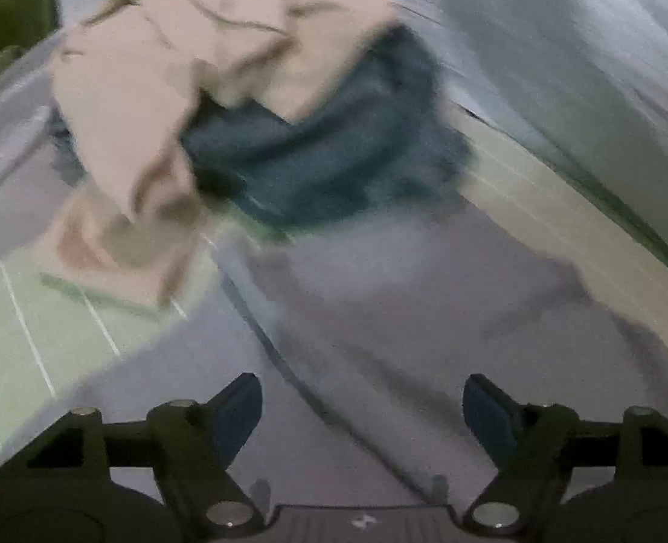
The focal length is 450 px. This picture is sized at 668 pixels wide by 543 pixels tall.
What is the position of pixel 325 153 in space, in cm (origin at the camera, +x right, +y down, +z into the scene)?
(-0.6, -7.5, 27.8)

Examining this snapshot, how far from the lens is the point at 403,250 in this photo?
299 millimetres

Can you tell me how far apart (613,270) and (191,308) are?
0.313 m

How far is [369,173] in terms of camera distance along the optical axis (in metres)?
0.288

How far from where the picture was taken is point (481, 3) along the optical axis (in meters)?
0.373

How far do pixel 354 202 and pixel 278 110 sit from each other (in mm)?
78

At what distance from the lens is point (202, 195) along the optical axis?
0.976 feet

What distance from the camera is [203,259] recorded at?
0.276 meters

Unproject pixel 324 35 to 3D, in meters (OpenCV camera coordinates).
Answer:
(-0.008, -0.152, 0.264)

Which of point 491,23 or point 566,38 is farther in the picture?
point 491,23

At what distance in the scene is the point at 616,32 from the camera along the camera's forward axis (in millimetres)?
273

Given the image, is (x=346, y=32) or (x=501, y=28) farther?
(x=501, y=28)

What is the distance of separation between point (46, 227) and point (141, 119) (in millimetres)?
114

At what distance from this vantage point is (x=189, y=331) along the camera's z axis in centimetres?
24.1

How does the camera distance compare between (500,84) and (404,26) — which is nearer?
(404,26)

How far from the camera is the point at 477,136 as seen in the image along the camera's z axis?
41.6 centimetres

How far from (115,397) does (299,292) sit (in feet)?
0.401
